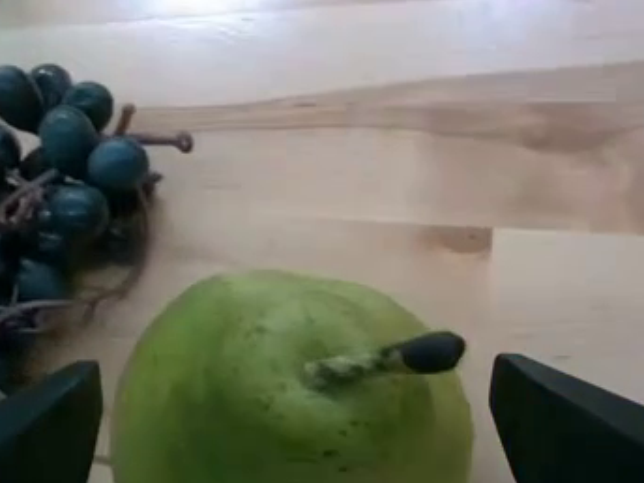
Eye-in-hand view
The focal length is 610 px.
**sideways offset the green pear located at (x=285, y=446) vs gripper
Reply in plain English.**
In the left-right direction, the green pear located at (x=285, y=446) is displaced from the claw by 0.2 inches to the left.

